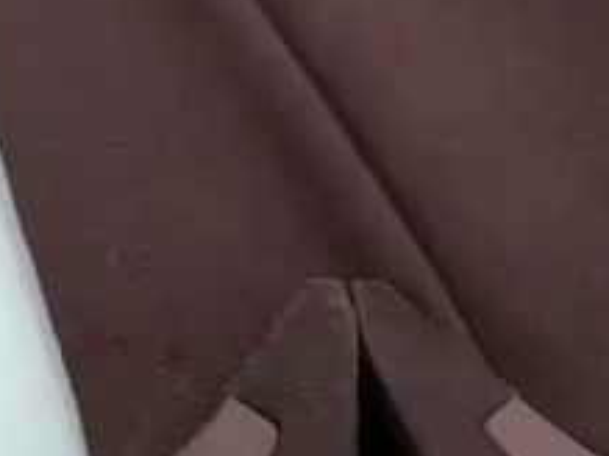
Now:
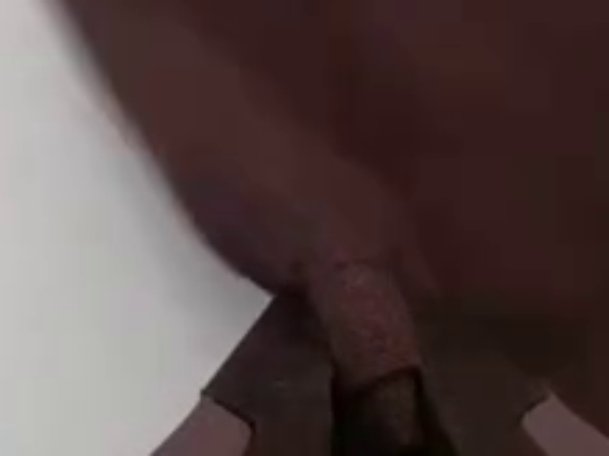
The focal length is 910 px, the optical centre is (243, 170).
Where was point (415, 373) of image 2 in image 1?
on the gripper
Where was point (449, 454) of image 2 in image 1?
on the gripper
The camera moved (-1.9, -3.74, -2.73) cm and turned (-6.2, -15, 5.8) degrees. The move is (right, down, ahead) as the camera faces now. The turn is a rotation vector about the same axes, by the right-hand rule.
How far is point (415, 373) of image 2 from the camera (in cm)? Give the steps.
Match in image 1: it moves with the camera, so can't triangulate
Estimated depth: about 8.1 cm
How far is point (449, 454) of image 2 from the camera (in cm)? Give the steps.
Match in image 1: it moves with the camera, so can't triangulate
Estimated depth: about 6.8 cm
